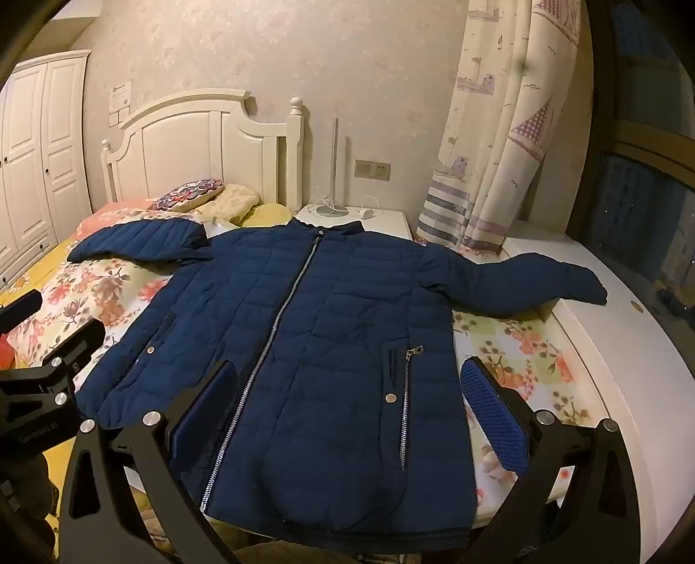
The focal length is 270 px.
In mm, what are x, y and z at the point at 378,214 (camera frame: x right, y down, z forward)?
(139, -354, 1259)

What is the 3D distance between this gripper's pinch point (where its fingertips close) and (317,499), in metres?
0.164

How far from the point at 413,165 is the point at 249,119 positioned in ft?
2.760

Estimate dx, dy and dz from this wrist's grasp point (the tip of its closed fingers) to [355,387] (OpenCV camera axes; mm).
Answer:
(6, 78, 164)

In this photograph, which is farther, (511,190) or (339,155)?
(339,155)

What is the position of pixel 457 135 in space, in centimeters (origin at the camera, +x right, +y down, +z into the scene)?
(41.2, -57.9, 84.0)

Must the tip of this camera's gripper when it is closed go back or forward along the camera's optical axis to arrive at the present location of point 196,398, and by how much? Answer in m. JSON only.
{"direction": "back", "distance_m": 0.055}

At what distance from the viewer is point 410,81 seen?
95.4 centimetres

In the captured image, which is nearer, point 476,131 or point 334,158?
point 476,131

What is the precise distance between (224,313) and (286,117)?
3.711 ft

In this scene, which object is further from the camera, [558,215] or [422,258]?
[558,215]

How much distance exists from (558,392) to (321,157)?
1291 mm

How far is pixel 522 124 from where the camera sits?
0.428 metres

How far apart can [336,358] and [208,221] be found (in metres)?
0.565

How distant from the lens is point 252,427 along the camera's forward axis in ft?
0.779

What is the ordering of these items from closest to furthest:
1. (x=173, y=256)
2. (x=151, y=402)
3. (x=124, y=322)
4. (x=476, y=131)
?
(x=151, y=402) → (x=124, y=322) → (x=173, y=256) → (x=476, y=131)

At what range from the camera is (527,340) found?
1.277ft

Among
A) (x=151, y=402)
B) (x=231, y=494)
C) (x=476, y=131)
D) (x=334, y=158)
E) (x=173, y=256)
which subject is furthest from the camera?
(x=334, y=158)

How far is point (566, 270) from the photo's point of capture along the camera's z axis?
42.5 cm

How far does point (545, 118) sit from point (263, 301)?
2.371 ft

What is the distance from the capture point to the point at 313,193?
1.302 meters

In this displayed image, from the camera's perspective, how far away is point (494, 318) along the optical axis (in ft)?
1.441

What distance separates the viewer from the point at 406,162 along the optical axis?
1183 mm

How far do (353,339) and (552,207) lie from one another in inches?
34.65

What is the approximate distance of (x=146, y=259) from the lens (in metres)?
0.450

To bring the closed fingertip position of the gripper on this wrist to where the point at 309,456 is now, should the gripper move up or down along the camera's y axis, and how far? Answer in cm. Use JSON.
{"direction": "down", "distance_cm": 12.7}

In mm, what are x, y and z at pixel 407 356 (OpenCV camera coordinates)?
(76, 91, 336)
